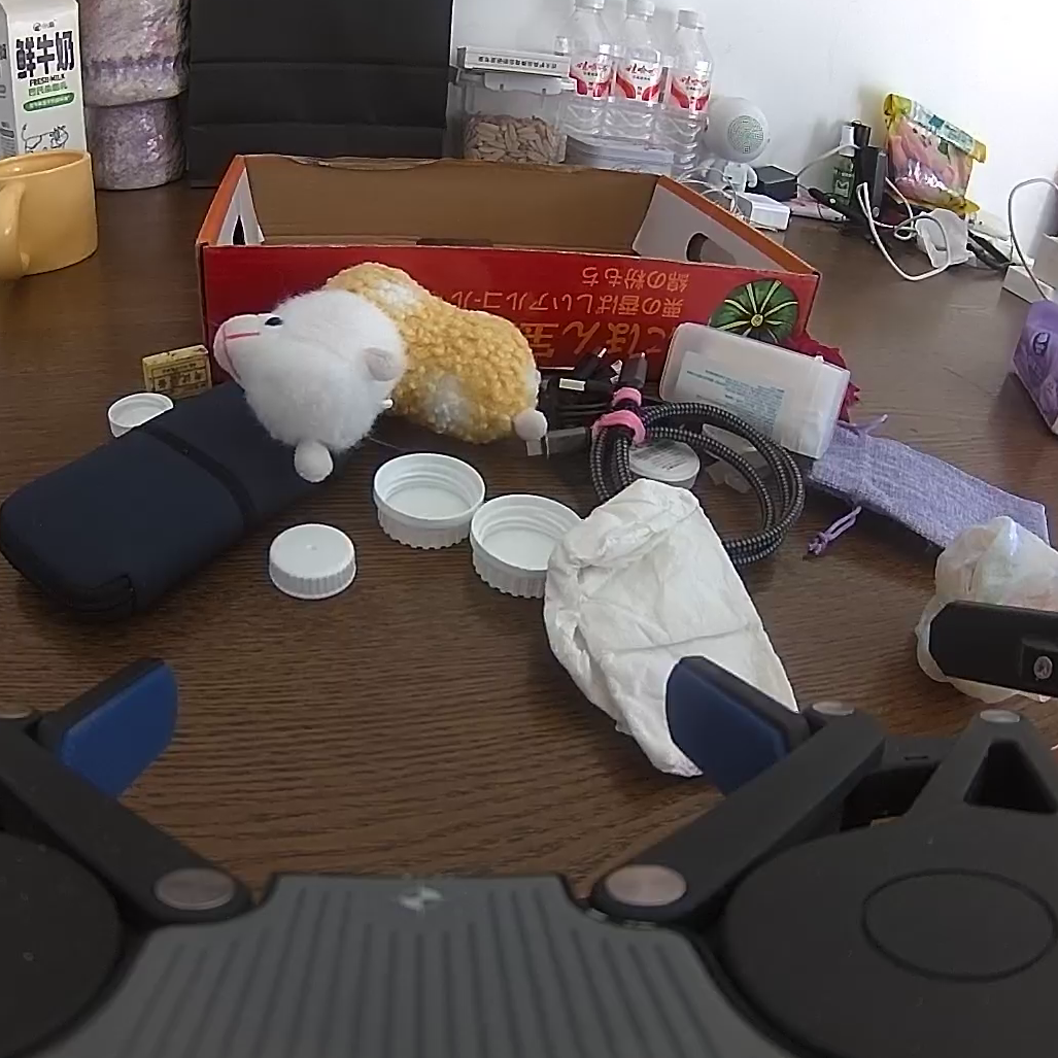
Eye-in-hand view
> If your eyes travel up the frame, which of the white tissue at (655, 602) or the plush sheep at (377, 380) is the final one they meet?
the plush sheep
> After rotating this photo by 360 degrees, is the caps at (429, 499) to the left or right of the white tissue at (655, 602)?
left
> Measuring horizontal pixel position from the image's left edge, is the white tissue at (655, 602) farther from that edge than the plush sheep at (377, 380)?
yes
